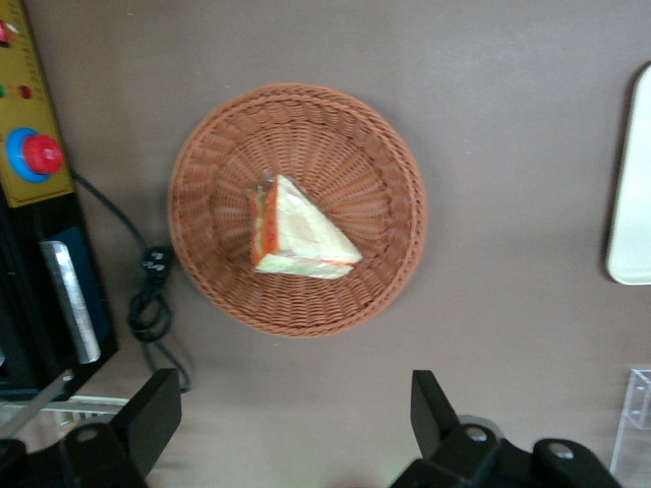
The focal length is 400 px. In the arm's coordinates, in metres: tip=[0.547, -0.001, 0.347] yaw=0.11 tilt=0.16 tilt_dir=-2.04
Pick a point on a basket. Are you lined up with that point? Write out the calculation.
Basket: at (310, 134)
Spot straight below the gripper: (339, 212)
Error right in the picture ≈ -0.033 m
Error up in the picture ≈ 0.091 m
Picture right, in the arm's axes = (cos(yaw), sin(yaw)) = (cos(0.11), sin(0.11)) = (0.994, 0.110)
Picture up, in the arm's axes = (-sin(yaw), cos(yaw)) = (-0.110, 0.994)
Move = error right · picture right + error up · picture up = -0.033 · (0.994, 0.110) + 0.091 · (-0.110, 0.994) = (-0.043, 0.087) m
Target = tip + move = (0.547, -0.001) + (-0.043, 0.087) = (0.504, 0.086) m
Length of the move = √((-0.043)² + 0.087²) = 0.097 m
Lined up (within 0.02 m)? 0.097 ≥ 0.02, so no
